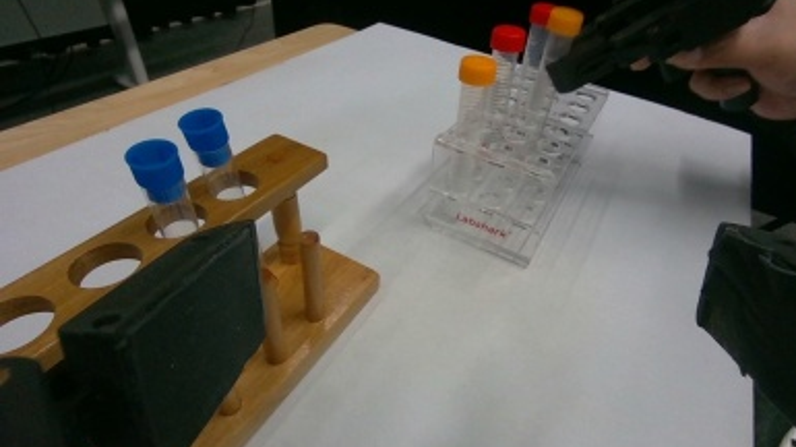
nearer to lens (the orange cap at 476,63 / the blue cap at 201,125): the blue cap
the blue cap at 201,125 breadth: 1.4 cm
